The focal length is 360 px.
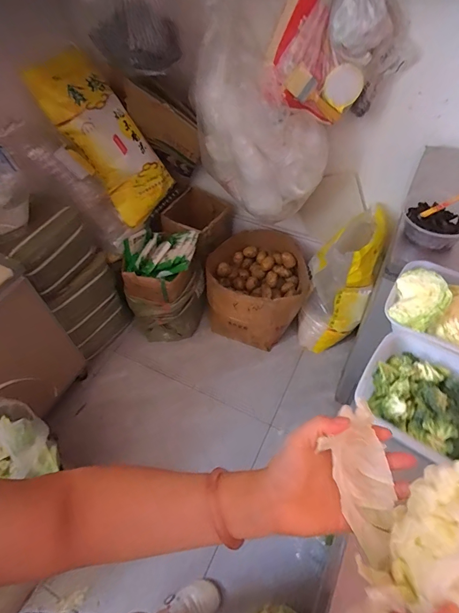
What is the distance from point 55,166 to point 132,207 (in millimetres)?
340

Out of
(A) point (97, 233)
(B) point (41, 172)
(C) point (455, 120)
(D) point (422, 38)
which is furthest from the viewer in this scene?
(A) point (97, 233)

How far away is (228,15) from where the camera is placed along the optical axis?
1183 millimetres

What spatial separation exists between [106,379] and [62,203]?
0.79 metres

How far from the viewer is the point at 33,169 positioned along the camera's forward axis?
4.621 feet

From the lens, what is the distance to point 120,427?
1598mm

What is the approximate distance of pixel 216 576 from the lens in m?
1.23

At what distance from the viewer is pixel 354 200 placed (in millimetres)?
1514

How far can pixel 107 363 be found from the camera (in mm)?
1698

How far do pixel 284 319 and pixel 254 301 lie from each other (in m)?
0.18

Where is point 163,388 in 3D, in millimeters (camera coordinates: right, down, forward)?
(-302, 374, 1679)

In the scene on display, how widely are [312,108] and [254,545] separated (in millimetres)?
1472

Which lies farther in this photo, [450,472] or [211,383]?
[211,383]

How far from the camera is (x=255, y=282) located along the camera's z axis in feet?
5.97

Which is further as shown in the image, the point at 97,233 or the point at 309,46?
the point at 97,233

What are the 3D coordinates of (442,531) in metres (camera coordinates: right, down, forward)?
(0.171, 0.180, 0.295)

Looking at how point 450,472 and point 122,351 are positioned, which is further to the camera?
point 122,351

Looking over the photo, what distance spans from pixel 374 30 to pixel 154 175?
3.268ft

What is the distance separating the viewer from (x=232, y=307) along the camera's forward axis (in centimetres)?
158.8

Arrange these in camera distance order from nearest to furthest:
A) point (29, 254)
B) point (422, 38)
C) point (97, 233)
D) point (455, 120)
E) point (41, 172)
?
1. point (422, 38)
2. point (455, 120)
3. point (29, 254)
4. point (41, 172)
5. point (97, 233)

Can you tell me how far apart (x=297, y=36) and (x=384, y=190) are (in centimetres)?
65.4

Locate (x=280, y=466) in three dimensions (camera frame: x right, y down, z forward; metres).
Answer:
(0.050, 0.156, 0.358)

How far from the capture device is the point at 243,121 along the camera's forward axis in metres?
1.14
